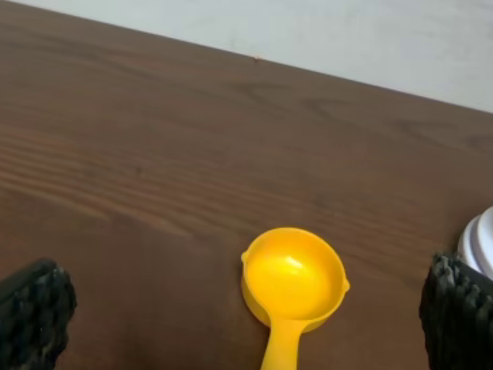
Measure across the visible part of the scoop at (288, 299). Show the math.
Physical size ≈ 6.2 cm
Edges: (250, 308), (348, 287)
Size in pixels = √((348 − 250)² + (308 − 287)²) = 100 px
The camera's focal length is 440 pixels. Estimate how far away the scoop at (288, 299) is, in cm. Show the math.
Distance from the camera = focal length × physical size ÷ size in pixels = 440 × 6.2 ÷ 100 = 27.3 cm
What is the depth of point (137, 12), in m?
0.60
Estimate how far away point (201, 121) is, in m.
0.45
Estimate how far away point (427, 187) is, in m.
0.43
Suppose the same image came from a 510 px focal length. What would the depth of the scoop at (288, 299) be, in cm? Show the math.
Distance from the camera = focal length × physical size ÷ size in pixels = 510 × 6.2 ÷ 100 = 31.6 cm
